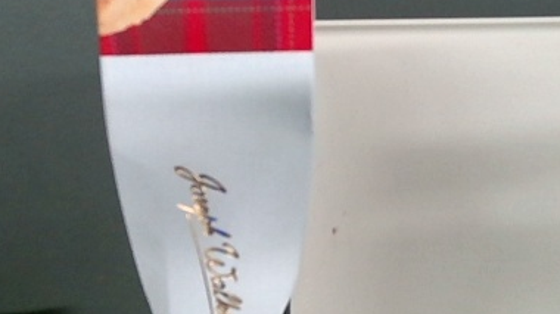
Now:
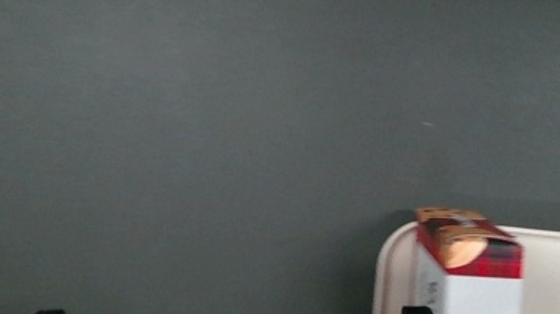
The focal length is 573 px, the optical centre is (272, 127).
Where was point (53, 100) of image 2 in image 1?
out of view
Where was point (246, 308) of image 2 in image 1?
hidden
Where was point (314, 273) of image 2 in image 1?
hidden
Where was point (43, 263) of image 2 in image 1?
out of view
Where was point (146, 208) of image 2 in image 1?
out of view
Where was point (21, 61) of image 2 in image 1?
out of view
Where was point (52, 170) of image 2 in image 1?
out of view
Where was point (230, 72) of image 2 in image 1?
out of view
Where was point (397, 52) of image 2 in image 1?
out of view
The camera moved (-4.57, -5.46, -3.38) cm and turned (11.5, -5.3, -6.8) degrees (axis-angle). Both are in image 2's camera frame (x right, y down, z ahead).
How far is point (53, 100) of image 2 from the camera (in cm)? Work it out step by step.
Match in image 1: out of view, so can't triangulate
Depth by eye ≈ 39.1 cm
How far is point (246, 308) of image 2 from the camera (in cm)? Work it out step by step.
Match in image 1: hidden, so can't triangulate
Depth by eye ≈ 38.2 cm
